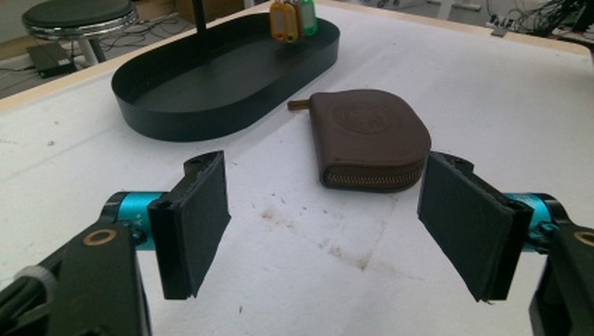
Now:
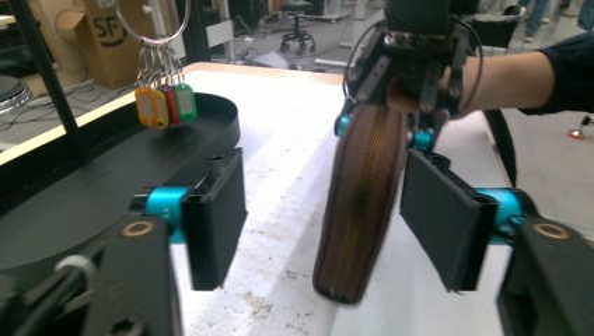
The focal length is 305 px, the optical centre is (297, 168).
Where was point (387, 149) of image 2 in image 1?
moved
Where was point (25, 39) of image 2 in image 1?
out of view
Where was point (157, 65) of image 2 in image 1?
out of view
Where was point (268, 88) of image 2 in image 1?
[363, 22]
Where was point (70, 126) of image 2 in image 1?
[201, 27]
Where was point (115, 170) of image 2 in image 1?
[231, 69]
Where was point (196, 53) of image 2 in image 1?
out of view
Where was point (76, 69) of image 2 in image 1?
[165, 1]
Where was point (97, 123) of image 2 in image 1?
[216, 30]
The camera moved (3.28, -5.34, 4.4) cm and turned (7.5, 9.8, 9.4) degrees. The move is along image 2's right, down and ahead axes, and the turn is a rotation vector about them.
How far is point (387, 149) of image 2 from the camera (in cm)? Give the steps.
Match in image 1: it moved, so can't triangulate
Depth ~ 12.9 cm
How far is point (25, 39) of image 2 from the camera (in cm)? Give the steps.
Match in image 1: out of view, so can't triangulate
Depth ~ 25.7 cm
